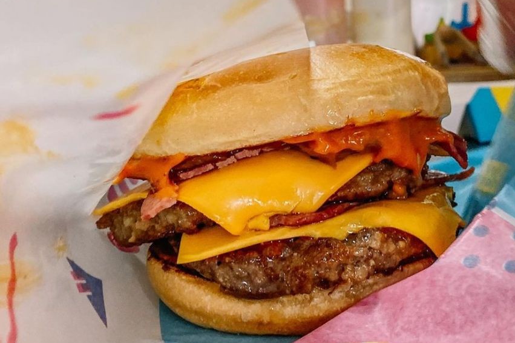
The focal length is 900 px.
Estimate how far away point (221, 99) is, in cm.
28.8
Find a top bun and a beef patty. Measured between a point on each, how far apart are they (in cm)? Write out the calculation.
Top bun: pixel (294, 97), depth ≈ 28.4 cm
Beef patty: pixel (193, 219), depth ≈ 30.7 cm
Offset across the image ≈ 5.2 cm
Depth offset = 30.7 - 28.4 = 2.3 cm
Straight-line distance = √(offset across the image² + depth offset²) = √(5.2² + 2.3²) = 5.7 cm
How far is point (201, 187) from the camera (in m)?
0.297
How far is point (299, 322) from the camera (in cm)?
29.6
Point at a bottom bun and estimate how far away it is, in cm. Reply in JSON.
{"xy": [258, 310], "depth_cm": 29.8}
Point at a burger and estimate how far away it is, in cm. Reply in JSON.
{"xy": [292, 186], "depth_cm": 29.3}
